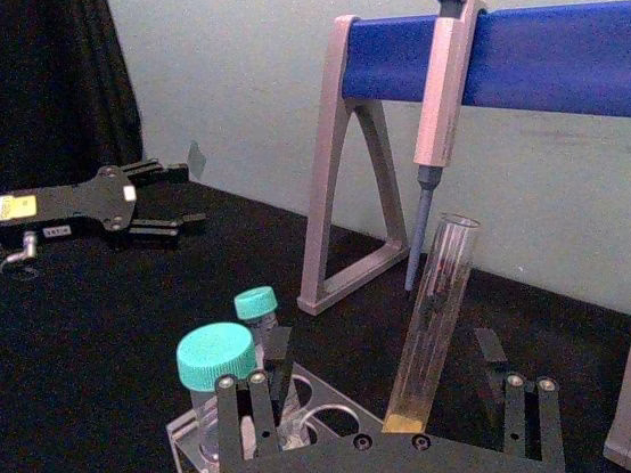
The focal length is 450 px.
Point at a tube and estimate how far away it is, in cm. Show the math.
Location: (433, 319)
Opposite edges: (411, 320), (452, 331)
Size in the image = sqrt((452 - 411)^2 + (331 - 320)^2) = 42 px
Physical size ≈ 1.8 cm
Depth = focal length * physical size / size in the image = 450 * 1.8 / 42 = 19.3 cm
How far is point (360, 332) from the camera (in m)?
0.406
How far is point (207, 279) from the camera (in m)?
0.506
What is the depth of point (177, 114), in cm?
83.5
